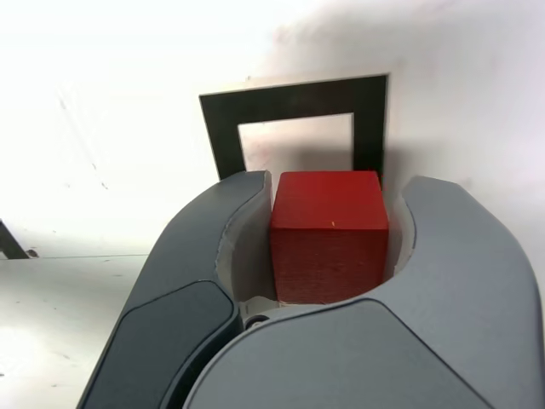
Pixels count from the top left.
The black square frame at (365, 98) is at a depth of 6.7 in.
